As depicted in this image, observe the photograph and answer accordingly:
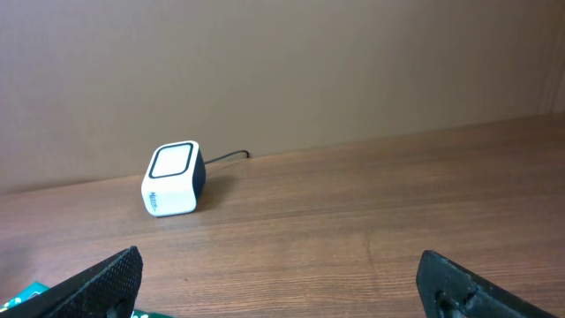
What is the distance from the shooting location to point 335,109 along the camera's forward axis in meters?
0.60

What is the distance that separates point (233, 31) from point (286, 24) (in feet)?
0.33

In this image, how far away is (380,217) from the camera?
0.39 meters

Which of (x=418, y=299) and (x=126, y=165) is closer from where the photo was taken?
(x=418, y=299)

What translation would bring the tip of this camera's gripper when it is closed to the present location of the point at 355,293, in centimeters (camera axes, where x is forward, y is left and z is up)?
(19.9, -7.8, -10.5)

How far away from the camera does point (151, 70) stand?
1.892 feet

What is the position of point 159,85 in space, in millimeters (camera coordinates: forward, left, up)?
(590, 249, 150)

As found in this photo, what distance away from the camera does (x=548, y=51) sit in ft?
1.77

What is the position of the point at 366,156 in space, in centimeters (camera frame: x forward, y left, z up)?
(56.4, -17.1, 0.2)

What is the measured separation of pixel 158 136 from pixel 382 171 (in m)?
0.48

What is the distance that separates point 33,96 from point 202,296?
23.49 inches

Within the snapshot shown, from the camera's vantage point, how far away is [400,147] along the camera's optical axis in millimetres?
571

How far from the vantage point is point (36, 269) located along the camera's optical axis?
0.42 metres

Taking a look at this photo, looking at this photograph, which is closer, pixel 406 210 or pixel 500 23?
pixel 406 210

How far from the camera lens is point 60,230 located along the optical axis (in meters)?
0.51

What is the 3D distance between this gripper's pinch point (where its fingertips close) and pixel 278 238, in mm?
307

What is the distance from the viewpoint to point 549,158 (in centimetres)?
45.1

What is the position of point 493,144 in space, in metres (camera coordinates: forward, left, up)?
(0.521, -0.392, 0.025)

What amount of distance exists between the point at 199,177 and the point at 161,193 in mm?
78

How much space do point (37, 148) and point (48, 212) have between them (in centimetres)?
17.8

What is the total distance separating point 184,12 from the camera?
0.53m

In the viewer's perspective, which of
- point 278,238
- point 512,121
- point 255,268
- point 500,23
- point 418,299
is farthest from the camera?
point 512,121

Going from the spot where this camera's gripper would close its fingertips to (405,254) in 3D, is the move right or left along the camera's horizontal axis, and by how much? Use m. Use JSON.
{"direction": "right", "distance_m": 0.145}

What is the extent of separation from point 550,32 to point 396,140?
329 mm

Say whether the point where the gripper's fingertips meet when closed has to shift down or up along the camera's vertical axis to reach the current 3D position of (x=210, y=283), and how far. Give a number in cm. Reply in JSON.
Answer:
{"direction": "down", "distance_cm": 11.5}

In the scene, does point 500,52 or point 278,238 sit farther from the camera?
point 500,52

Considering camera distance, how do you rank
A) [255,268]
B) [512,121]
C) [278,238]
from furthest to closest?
[512,121] > [278,238] > [255,268]
